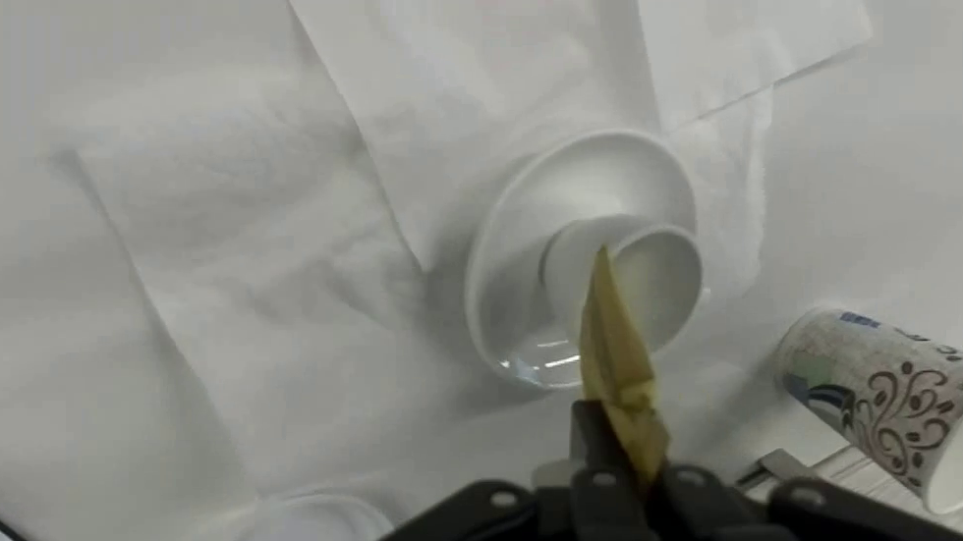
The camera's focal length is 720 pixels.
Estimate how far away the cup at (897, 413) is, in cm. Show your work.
Actual span ~ 7.4 cm
Edges: (880, 465), (923, 337)
Span in pixels = sqrt((923 - 880)**2 + (465 - 337)**2) = 135 px
Depth = focal length * actual span / span in pixels = 720 * 7.4 / 135 = 39.5 cm
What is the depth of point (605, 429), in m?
0.15
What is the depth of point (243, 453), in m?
0.29
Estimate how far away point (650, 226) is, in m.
0.27
